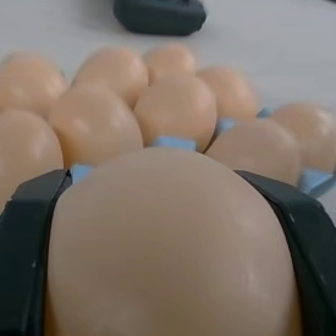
1. what depth is the smooth pale orange-tan egg @ (x=173, y=297) at
A) 125 millimetres
B) 62 millimetres
C) 88 millimetres
D) 43 millimetres
B
2. Distance from camera to the spot at (x=168, y=87) minus distance to the spot at (x=8, y=219): what is it?
A) 87 millimetres
B) 167 millimetres
B
3. The spot at (x=70, y=335): less than 120 millimetres from camera?
A) Yes
B) No
A
4. How far does the camera sit from the spot at (x=202, y=298)?
A) 448 millimetres
B) 62 millimetres
C) 232 millimetres
D) 120 millimetres
B
5. The spot at (x=187, y=220) is how far from the camera?
A) 67 millimetres
B) 38 millimetres
C) 215 millimetres
D) 120 millimetres
A
6. I want to know how far the spot at (x=193, y=219) is from the camera.
A) 106 millimetres
B) 166 millimetres
C) 67 millimetres
D) 43 millimetres
C
7. So how far away from us is the spot at (x=50, y=332) in this picture?
A) 194 millimetres
B) 111 millimetres
C) 63 millimetres
C
